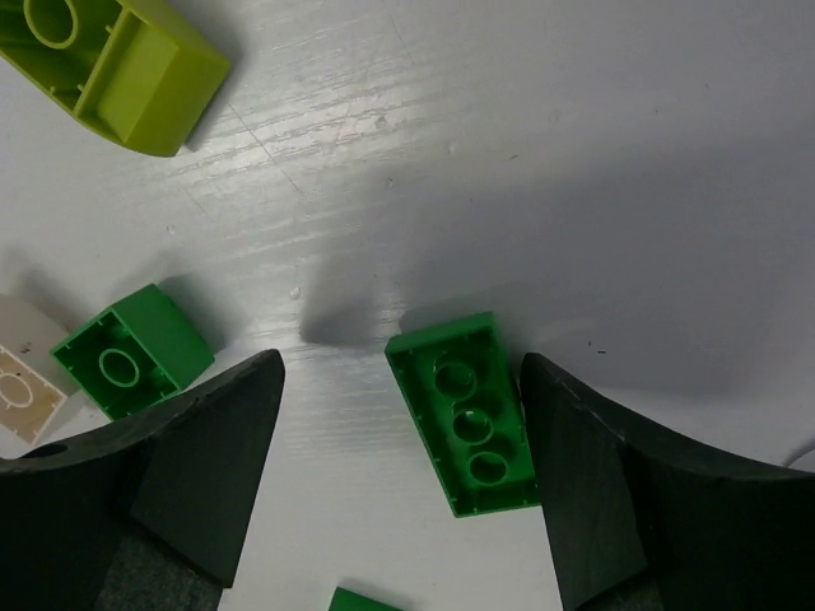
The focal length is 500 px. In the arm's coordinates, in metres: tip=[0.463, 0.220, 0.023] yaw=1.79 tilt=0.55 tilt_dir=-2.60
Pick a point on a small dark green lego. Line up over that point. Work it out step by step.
Small dark green lego: pixel (451, 368)
Going straight down, the gripper lands at: (399, 364)
Error right in the picture ≈ 0.016 m
Error up in the picture ≈ 0.002 m
Picture right, in the arm's axes = (cos(yaw), sin(yaw)) = (cos(1.79), sin(1.79)) = (-0.217, 0.976)
Picture up, in the arm's axes = (-sin(yaw), cos(yaw)) = (-0.976, -0.217)
Move = error right × picture right + error up × picture up = 0.016 × (-0.217, 0.976) + 0.002 × (-0.976, -0.217) = (-0.005, 0.015) m
Target = tip + move = (0.463, 0.220) + (-0.005, 0.015) = (0.458, 0.235) m
Distance to move = √((-0.005)² + 0.015²) = 0.016 m
Lined up before the move (within 0.02 m)? 0.016 < 0.02, so yes
